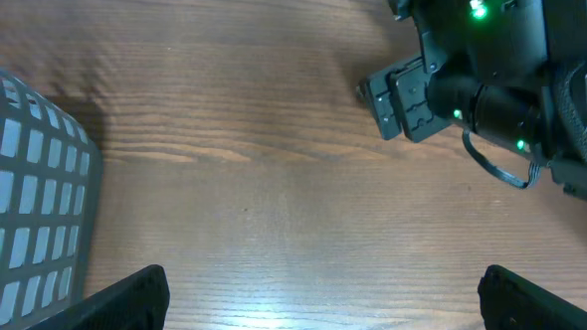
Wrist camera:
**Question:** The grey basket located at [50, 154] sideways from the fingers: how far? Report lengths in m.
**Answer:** Left by 0.21 m

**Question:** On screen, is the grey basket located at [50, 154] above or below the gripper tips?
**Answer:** Above

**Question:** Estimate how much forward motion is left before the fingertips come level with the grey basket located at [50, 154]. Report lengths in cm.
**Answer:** 16 cm

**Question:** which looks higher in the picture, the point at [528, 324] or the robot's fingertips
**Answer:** The robot's fingertips

